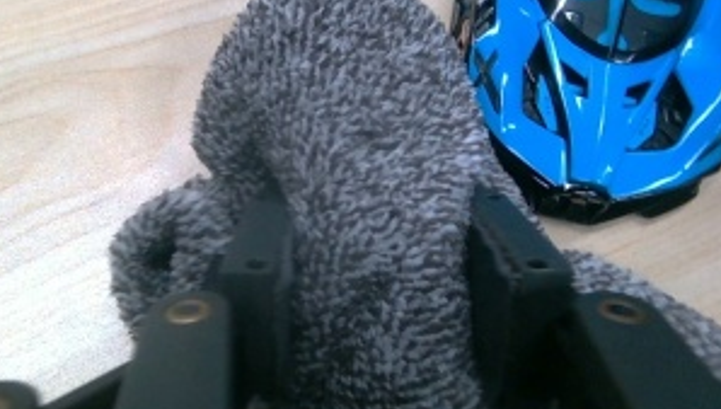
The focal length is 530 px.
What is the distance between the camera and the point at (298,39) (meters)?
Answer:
I'd say 0.085 m.
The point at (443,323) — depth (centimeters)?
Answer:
I'd estimate 7.8 cm.
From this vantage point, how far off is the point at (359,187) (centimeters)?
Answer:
8.1 cm, roughly.
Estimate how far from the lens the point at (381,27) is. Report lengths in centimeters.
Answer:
I'd say 8.7 cm.
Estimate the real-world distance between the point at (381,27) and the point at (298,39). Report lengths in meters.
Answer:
That's roughly 0.014 m.
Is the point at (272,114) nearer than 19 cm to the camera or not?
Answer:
yes
